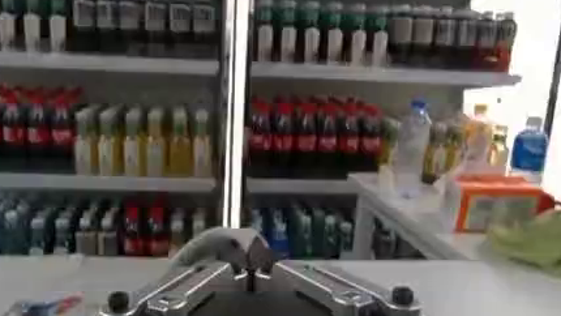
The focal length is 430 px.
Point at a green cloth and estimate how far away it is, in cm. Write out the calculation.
Pixel: (557, 243)
Edge pixels: (544, 212), (551, 273)
Span in the image = sqrt((551 - 544)^2 + (273 - 212)^2) = 61 px
Physical span: about 9.4 cm
Depth = focal length * physical span / span in the image = 430 * 9.4 / 61 = 66.3 cm
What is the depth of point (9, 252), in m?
1.334
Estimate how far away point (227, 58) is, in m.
1.174
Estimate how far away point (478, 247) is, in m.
0.716
